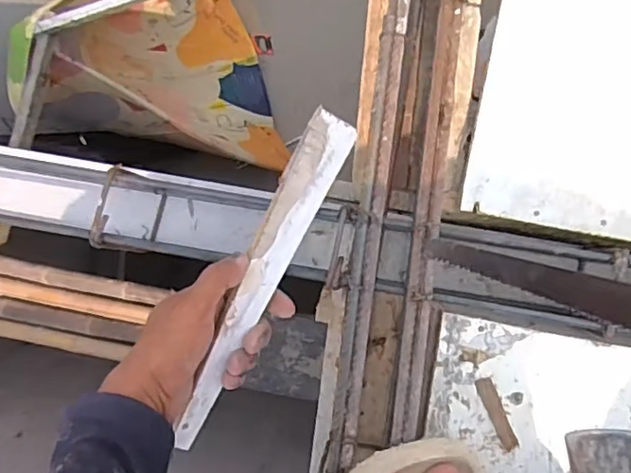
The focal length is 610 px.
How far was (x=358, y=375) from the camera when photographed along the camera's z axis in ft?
1.620

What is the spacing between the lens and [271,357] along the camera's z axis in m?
1.914

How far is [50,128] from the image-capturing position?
2597mm

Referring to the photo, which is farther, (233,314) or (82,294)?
(82,294)

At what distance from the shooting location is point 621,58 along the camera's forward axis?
50.1 centimetres

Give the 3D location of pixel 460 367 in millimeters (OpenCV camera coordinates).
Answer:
(119, 108, 500)

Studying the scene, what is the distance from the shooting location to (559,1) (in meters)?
0.498

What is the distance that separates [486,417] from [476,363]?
0.045 m

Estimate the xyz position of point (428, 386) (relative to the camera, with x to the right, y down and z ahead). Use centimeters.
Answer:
(9.4, 12.6, 51.0)

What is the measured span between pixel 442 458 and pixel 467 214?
0.644ft

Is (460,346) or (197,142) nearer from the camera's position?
(460,346)

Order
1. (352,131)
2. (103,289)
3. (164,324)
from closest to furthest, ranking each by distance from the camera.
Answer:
(164,324) < (352,131) < (103,289)

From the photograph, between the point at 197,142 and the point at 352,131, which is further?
the point at 197,142

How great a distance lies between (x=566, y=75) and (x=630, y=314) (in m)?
0.198

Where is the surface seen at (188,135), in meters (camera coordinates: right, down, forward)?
(-0.580, -0.461, 2.783)

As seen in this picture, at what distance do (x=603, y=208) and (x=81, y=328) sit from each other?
187.7 centimetres

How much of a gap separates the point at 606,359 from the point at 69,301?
1.867 metres

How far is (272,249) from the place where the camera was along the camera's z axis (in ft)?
1.595

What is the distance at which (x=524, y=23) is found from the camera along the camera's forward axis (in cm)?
49.7

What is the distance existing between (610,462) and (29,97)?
2103 mm

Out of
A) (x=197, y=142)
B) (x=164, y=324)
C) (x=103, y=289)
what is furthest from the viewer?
(x=197, y=142)

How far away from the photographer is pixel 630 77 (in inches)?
19.73

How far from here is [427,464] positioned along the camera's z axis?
18.36 inches
